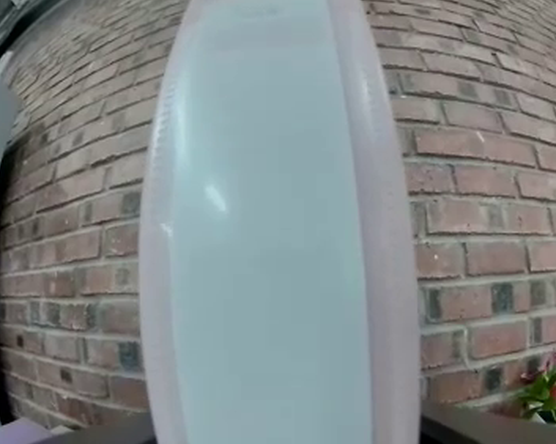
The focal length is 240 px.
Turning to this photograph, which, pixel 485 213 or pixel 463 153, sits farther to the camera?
pixel 463 153

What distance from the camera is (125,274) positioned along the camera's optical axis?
0.34 meters

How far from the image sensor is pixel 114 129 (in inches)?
16.65

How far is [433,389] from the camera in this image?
0.707ft

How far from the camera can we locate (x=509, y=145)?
0.947 feet

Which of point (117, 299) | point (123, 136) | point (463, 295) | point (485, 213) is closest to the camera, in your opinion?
point (463, 295)

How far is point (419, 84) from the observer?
34.1 cm

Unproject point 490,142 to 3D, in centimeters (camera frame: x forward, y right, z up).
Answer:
(29.5, 33.0, 14.8)

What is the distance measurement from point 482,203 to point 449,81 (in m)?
0.23

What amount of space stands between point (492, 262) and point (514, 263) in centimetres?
4.3

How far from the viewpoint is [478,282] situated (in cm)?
24.5

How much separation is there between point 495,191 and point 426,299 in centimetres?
20.5

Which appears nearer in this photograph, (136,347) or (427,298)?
(427,298)

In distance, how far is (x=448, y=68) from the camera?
34.5cm

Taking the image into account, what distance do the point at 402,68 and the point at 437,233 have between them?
0.967ft

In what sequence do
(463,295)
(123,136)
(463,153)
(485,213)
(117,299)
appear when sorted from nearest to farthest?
(463,295)
(485,213)
(463,153)
(117,299)
(123,136)

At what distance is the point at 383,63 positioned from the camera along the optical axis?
14.24 inches

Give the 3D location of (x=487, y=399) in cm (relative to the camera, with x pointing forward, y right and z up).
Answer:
(19.2, 29.1, -23.7)

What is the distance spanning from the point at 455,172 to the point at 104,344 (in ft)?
1.97

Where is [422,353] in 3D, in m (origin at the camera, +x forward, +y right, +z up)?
(0.234, 0.183, -0.162)

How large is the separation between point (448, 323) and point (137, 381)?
45.5cm

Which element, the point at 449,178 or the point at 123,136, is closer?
the point at 449,178

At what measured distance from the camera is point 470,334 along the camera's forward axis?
22.7cm
